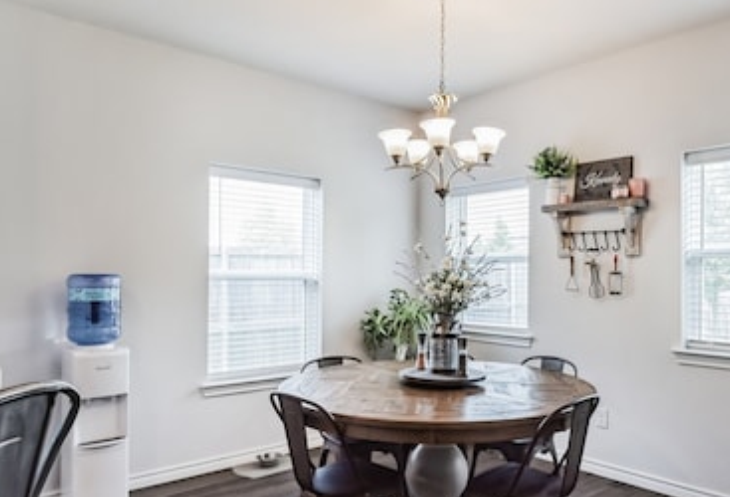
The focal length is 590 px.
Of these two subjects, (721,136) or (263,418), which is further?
(263,418)

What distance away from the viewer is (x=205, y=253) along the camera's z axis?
13.8 ft

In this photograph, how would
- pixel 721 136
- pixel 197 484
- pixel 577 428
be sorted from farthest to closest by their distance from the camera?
1. pixel 197 484
2. pixel 721 136
3. pixel 577 428

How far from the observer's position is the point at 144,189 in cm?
399

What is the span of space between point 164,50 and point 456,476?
10.5 ft

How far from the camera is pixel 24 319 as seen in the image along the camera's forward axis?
3603 mm

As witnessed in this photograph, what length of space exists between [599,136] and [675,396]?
1779 millimetres

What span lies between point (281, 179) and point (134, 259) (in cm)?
120

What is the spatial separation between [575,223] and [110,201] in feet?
9.91

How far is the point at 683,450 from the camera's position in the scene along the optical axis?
330 centimetres

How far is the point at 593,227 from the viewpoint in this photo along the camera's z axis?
12.7 ft

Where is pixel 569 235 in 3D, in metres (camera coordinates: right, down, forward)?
(1.46, -0.09, 4.03)

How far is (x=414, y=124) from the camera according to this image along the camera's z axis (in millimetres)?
5316

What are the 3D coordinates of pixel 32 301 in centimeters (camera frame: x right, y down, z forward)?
(-185, 31, 363)

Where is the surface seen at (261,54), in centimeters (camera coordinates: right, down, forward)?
(-66, -129, 416)

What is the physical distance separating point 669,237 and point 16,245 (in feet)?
12.5

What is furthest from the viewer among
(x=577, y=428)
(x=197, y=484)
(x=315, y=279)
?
(x=315, y=279)

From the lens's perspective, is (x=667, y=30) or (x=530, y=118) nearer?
(x=667, y=30)

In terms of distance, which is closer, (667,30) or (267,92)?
(667,30)

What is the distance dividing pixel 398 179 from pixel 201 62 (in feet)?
5.97

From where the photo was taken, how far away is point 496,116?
4678 millimetres

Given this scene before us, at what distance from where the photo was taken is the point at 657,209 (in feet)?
11.6

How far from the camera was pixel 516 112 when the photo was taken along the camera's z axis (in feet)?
14.8
